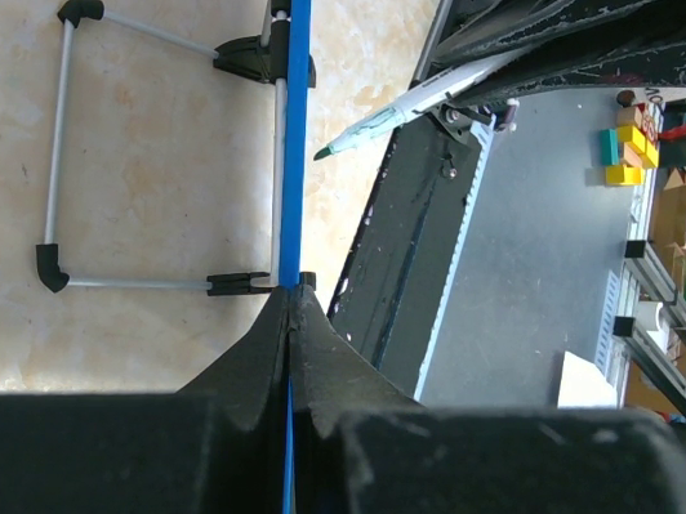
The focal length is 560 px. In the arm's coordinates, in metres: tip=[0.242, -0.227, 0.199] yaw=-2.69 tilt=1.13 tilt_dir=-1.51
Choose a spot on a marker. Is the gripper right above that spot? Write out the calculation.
Marker: at (454, 79)
Where the gripper would land: (69, 296)
Offset right in the picture ≈ 0.067 m
Offset up in the picture ≈ 0.075 m
Picture right, in the arm's axes = (cos(yaw), sin(yaw)) = (cos(-2.69), sin(-2.69)) = (-0.900, -0.436)
Picture up, in the arm's axes = (-sin(yaw), cos(yaw)) = (0.436, -0.900)
Move = offset right * picture right + offset up * picture up = 0.067 * (-0.900, -0.436) + 0.075 * (0.436, -0.900) = (-0.028, -0.097) m
Target = tip + move = (0.242, -0.227) + (-0.028, -0.097) = (0.214, -0.324) m
Length of the move = sqrt((-0.028)^2 + (-0.097)^2) = 0.101 m
Lined up (within 0.02 m)? 0.101 >= 0.02, so no
